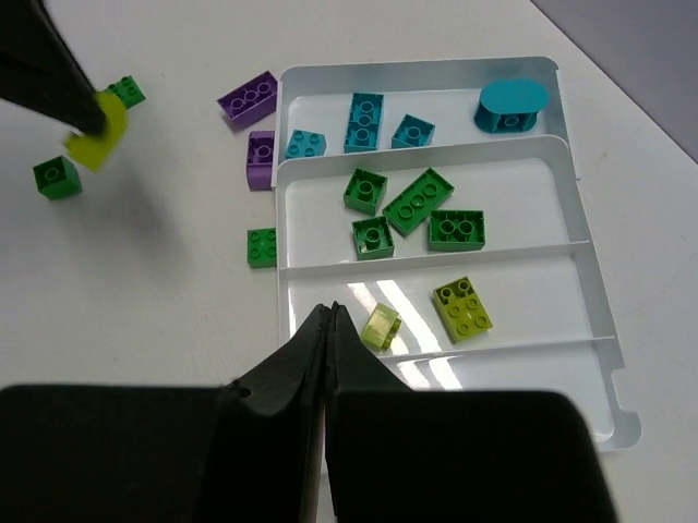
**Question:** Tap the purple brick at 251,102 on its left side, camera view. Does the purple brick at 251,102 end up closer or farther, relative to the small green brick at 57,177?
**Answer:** farther

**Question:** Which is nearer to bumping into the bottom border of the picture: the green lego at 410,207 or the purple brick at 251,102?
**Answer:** the green lego

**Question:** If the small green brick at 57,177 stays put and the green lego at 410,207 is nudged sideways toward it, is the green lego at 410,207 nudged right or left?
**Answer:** left

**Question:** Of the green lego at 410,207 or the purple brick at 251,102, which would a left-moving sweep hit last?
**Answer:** the purple brick

